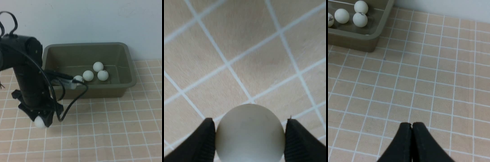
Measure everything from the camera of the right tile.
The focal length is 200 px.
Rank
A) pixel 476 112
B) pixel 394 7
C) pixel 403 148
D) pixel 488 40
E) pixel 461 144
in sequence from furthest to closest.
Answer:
pixel 394 7 > pixel 488 40 > pixel 476 112 > pixel 461 144 > pixel 403 148

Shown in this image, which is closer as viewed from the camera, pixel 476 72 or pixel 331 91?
pixel 331 91

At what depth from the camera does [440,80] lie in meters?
0.515

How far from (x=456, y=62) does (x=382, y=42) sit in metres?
0.210

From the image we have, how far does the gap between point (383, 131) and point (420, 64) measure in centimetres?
20.1

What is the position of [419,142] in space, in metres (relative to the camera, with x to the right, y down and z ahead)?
(0.005, 0.027, 0.091)

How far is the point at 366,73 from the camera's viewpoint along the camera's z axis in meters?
0.514

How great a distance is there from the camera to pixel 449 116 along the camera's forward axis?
46.7 centimetres

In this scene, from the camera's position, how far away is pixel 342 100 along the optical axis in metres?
0.474

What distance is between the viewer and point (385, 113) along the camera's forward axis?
1.514 ft

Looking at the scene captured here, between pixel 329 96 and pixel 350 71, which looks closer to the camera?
pixel 329 96

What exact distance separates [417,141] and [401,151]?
12mm

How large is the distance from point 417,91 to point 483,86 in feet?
0.549

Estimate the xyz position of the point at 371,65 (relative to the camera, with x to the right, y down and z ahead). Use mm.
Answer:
(-97, -40, 528)

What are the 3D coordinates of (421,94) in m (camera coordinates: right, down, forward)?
(0.030, 0.033, 0.491)

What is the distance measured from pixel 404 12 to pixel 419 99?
11.66 inches

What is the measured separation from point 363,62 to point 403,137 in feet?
1.503

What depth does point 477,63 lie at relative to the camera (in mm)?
548

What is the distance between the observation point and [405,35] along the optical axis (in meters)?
0.586

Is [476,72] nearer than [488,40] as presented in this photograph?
Yes

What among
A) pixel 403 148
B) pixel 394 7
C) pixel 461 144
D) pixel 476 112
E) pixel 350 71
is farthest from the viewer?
pixel 394 7

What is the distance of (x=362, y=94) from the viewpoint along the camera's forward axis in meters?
0.483

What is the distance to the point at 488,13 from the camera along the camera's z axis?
1.977 ft
